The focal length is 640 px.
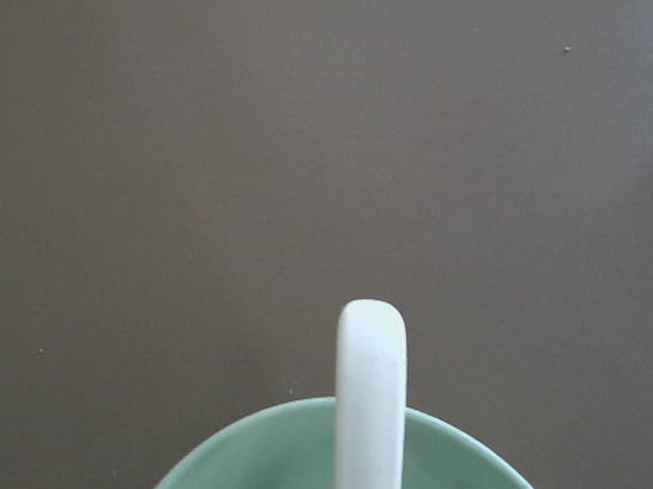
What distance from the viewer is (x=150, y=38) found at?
33.2 centimetres

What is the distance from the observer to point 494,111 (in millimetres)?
291

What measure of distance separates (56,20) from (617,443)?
336 millimetres

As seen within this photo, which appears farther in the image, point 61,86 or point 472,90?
point 61,86

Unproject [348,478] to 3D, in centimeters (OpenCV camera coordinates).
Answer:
(0.5, 5.6, 15.2)

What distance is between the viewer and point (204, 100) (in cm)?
31.1

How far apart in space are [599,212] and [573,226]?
0.01 m

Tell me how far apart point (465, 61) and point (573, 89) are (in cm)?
5.0

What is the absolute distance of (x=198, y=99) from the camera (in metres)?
0.31

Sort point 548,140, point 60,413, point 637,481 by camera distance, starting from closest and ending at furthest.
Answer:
point 637,481
point 60,413
point 548,140

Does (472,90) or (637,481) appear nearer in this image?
(637,481)

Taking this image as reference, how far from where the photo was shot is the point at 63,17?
346mm

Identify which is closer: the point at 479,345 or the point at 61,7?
the point at 479,345

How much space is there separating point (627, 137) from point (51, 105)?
271mm

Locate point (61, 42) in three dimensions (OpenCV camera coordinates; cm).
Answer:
(-14.2, -10.8, 33.7)

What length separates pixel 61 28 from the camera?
342 millimetres

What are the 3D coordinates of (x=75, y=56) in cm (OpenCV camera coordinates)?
(-13.2, -9.9, 33.2)

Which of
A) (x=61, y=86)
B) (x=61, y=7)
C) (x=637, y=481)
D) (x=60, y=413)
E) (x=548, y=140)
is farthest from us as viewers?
(x=61, y=7)

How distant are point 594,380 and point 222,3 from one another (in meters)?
0.25

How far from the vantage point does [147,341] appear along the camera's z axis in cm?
26.0

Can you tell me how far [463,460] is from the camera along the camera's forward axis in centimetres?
21.1

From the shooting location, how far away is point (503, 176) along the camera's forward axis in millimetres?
277
